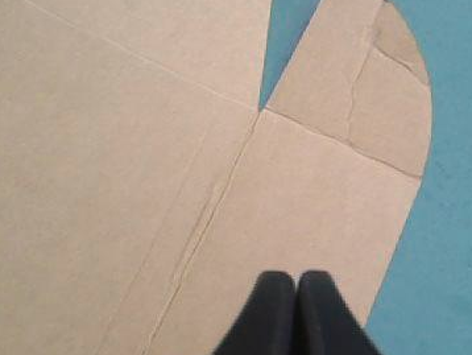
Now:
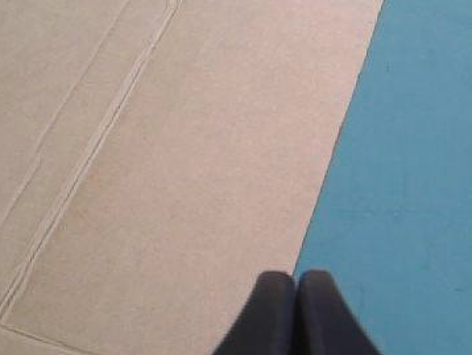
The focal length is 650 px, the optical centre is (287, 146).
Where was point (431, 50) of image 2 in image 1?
[421, 344]
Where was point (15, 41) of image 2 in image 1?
[28, 332]
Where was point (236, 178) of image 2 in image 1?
out of view
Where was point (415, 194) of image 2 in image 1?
out of view
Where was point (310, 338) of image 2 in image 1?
on the gripper
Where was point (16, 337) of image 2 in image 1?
out of view
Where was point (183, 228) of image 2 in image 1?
out of view
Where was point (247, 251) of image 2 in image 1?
out of view
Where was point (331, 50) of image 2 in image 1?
hidden
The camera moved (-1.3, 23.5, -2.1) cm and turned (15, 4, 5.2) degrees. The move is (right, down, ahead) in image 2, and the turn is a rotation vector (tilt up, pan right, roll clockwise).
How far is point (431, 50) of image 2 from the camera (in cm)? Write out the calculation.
In image 1: (421, 344)
Lens distortion: small
Without the rotation = (421, 344) rotated by (-15, -4, -5.2) degrees = (415, 533)
Disparity in y = 533 - 50 = 483 px
Pixels from centre = 533 - 146 = 387 px
Depth = (focal length * move down - pixels from centre * move ahead) / disparity = (650 * 23.5 - 387 * (-2.1)) / 483 = (15275 - (-812.7)) / 483 = 16087.7 / 483 = 33.3 cm
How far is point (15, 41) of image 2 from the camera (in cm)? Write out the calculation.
In image 1: (28, 332)
Lens distortion: small
Without the rotation = (28, 332) rotated by (-15, -4, -5.2) degrees = (-35, 577)
Disparity in y = 577 - 41 = 536 px
Pixels from centre = 577 - 146 = 431 px
Depth = (focal length * move down - pixels from centre * move ahead) / disparity = (650 * 23.5 - 431 * (-2.1)) / 536 = (15275 - (-905.1)) / 536 = 16180.1 / 536 = 30.2 cm
